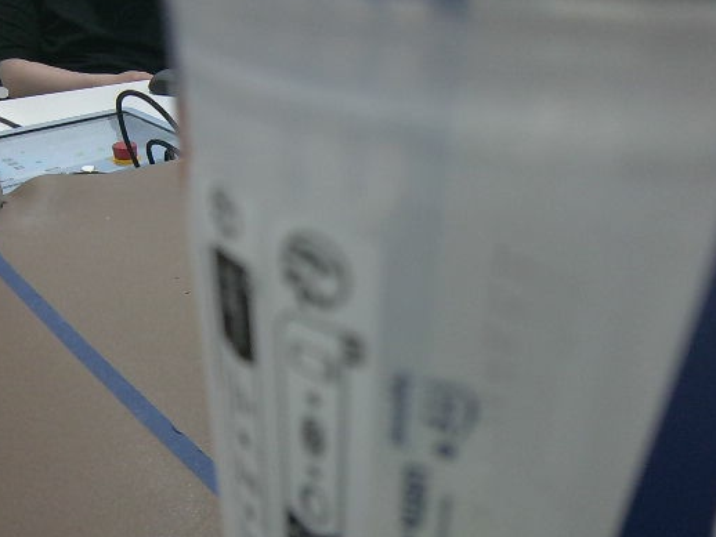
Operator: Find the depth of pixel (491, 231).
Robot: 91 millimetres.
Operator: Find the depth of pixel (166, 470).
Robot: 272 millimetres.
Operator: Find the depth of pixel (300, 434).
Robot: 109 millimetres.
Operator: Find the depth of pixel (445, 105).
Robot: 97 millimetres.
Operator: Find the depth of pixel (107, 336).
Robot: 355 millimetres.
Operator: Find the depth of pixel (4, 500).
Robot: 255 millimetres.
